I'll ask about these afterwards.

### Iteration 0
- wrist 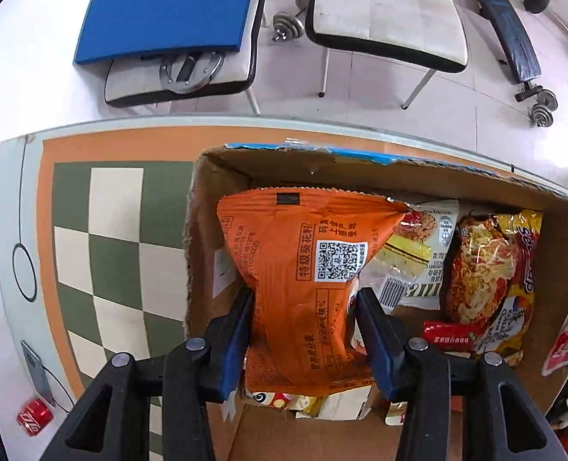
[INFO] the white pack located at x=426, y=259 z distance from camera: 17.6 centimetres.
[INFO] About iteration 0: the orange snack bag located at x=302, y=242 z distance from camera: 9.8 centimetres.

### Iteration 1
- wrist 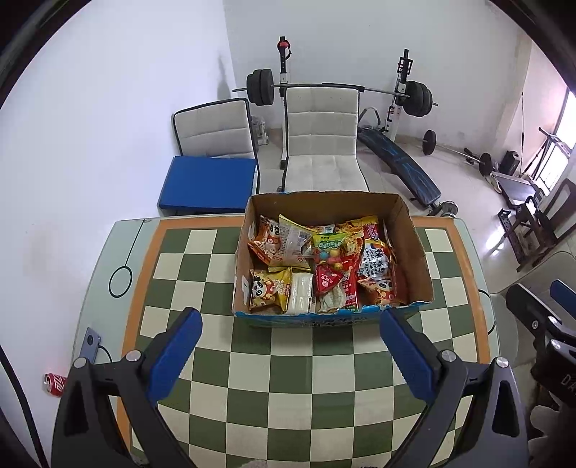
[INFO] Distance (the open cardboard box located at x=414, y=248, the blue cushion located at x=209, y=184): 91.9 centimetres.
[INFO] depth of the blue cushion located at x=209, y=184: 98.9 centimetres.
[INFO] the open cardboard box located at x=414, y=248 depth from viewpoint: 40.3 centimetres.
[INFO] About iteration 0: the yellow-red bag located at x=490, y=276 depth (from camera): 17.8 centimetres.
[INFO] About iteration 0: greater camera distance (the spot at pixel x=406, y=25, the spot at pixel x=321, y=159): The spot at pixel x=406, y=25.
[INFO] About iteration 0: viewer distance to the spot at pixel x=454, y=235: 19.8 centimetres.
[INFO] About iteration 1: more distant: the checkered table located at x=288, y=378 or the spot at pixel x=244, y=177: The spot at pixel x=244, y=177.
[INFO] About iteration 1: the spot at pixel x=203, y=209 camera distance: 95.6 centimetres.
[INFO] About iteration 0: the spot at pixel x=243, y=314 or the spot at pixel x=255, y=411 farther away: The spot at pixel x=255, y=411.
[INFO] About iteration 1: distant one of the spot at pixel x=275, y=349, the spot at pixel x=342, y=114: The spot at pixel x=342, y=114.
